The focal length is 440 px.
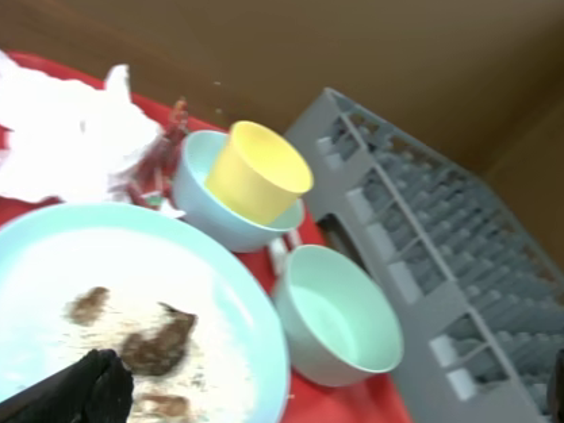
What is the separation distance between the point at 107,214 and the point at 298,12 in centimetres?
43.4

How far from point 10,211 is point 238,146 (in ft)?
0.496

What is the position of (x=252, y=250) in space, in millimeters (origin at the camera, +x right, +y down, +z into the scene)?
(-24, 33, 377)

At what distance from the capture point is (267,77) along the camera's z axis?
26.40 inches

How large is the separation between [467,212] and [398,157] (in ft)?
0.530

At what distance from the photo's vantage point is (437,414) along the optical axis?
1.130ft

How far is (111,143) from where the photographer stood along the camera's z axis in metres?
0.346

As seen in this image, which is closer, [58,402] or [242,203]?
[58,402]

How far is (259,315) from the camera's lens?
1.048 feet

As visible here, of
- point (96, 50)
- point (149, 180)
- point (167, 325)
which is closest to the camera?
point (167, 325)

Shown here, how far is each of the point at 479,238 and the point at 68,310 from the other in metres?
0.612

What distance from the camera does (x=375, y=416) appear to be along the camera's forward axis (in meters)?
0.339

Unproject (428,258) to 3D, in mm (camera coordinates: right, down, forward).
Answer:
(137, 44, 397)

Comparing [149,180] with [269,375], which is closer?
[269,375]

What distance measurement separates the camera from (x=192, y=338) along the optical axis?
282mm

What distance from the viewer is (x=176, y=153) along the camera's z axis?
40.1 cm

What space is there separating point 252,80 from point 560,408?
63.7cm

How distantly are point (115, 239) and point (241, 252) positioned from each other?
103mm

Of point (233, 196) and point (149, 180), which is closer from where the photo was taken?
point (233, 196)

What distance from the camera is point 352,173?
0.491m

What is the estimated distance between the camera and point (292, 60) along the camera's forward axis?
2.173 ft

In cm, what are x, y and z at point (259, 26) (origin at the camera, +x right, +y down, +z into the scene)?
(-3.0, -25.3, 61.0)

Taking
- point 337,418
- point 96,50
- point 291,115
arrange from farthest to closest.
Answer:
point 291,115 > point 96,50 > point 337,418
